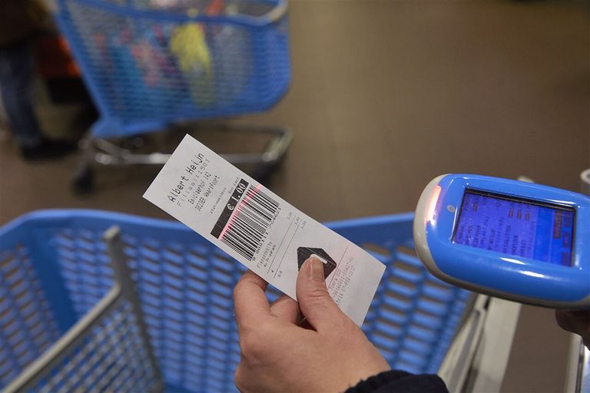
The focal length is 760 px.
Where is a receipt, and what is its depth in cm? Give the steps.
Location: (261, 227)
Endpoints: (162, 170), (374, 294)
Span in the image = √((374 - 162)² + (294 - 170)²) = 246 px
Actual span ≈ 18.0 cm
Distance = focal length × actual span / span in the image = 760 × 18.0 / 246 = 55.6 cm
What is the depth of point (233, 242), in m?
0.549
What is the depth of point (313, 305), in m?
0.543
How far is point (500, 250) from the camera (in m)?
0.553
